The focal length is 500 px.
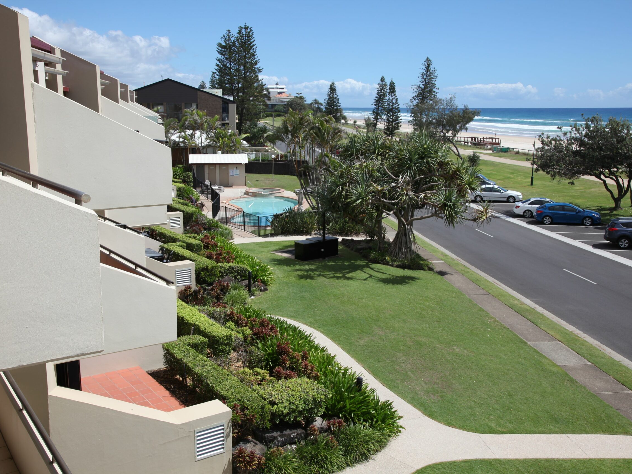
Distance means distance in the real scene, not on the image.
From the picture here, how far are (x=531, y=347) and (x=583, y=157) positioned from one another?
29471 mm

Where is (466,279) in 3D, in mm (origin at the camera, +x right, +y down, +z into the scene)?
(6576, 1869, 22000)

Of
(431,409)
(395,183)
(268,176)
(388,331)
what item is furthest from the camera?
(268,176)

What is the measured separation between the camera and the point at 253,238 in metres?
28.1

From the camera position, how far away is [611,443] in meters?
10.5

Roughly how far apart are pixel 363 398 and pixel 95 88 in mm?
8775

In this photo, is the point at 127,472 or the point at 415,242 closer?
the point at 127,472

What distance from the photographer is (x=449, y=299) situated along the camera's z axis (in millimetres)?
19012

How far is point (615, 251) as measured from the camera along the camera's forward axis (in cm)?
2848

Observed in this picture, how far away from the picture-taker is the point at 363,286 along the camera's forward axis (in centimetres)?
1990

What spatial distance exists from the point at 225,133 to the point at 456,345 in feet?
145

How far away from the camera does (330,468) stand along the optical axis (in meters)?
8.84

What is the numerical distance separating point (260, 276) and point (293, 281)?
170cm

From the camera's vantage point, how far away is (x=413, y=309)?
1757 centimetres

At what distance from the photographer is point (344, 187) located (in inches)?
896

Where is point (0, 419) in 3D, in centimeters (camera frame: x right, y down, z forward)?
(-518, 300, 802)

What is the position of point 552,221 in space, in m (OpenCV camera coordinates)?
(17.00, -1.12, 36.46)

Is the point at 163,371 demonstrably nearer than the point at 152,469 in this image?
No

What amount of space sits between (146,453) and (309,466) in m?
2.89

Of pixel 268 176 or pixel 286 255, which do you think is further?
pixel 268 176

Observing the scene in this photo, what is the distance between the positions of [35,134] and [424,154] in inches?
730

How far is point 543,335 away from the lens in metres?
16.0

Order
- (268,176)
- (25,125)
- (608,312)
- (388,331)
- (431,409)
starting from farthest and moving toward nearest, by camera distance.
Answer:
(268,176) > (608,312) > (388,331) > (431,409) > (25,125)
